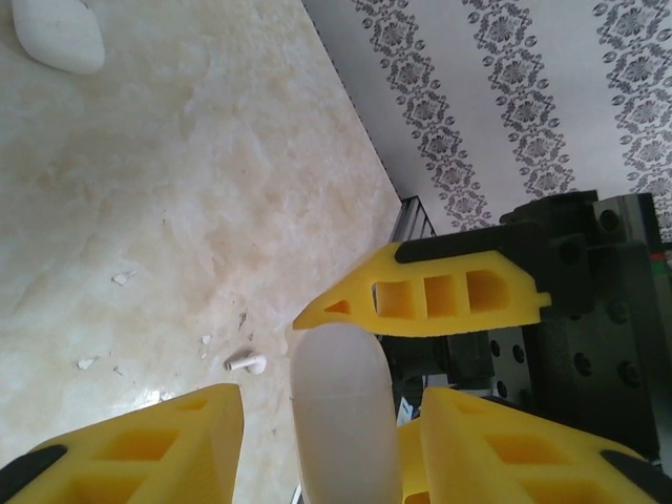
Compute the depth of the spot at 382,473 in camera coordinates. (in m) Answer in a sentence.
In camera coordinates, the spot at 382,473 has a depth of 0.08 m.
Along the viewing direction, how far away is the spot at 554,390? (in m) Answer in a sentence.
Along the camera's viewing axis, the spot at 554,390 is 0.13 m out.
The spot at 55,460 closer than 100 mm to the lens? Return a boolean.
True
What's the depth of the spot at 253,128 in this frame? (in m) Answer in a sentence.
From the viewpoint of this photo, the spot at 253,128 is 0.39 m away.
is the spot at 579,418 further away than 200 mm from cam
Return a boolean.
False
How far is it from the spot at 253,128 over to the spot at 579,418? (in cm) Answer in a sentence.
Between the spot at 253,128 and the spot at 579,418, the distance is 35 cm.
